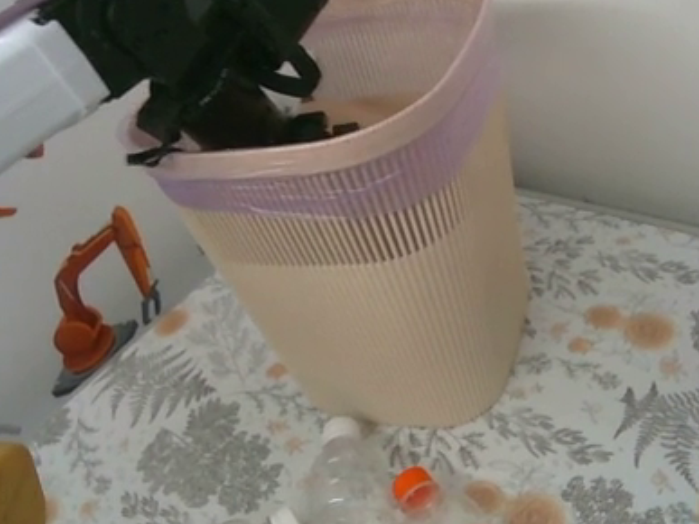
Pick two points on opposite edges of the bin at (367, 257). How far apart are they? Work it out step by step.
True span ≈ 24.5 cm
Opposite edges: (190, 229), (513, 189)
Span in pixels = √((513 - 190)² + (229 - 189)²) = 325 px
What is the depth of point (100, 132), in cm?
80.2
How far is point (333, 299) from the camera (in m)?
0.490
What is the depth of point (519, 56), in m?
0.750
